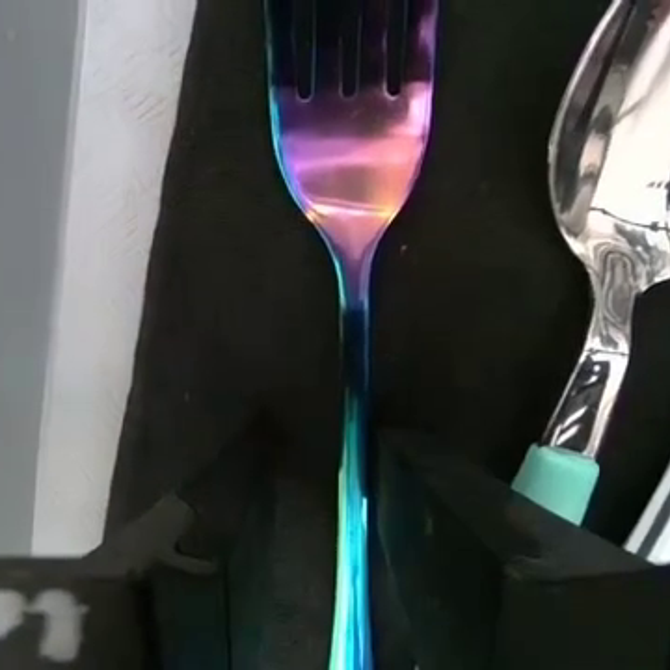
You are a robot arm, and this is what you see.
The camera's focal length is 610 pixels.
Tell me how to nudge the arm so it's aiming right at the iridescent fork at (350, 170).
1) 0.2 cm to the right, 4.8 cm up
2) 0.2 cm to the right, 4.8 cm down
-> 1
distance from camera to the shiny spoon at (644, 170)?
1) 4.1 cm
2) 8.8 cm
-> 2
Horizontally speaking, is the black napkin at (218, 280) right of the tool tip?
1) Yes
2) No
-> 2
For alignment with the shiny spoon at (644, 170), how should the TCP move across and up or down in its own frame?
1) 4.4 cm to the left, 4.9 cm up
2) 4.4 cm to the left, 4.9 cm down
3) 4.4 cm to the right, 4.9 cm up
4) 4.4 cm to the right, 4.9 cm down
-> 3
In the end effector frame, what up/down move lines me up with the black napkin at (218, 280)?
1) 3.0 cm down
2) 3.0 cm up
-> 2
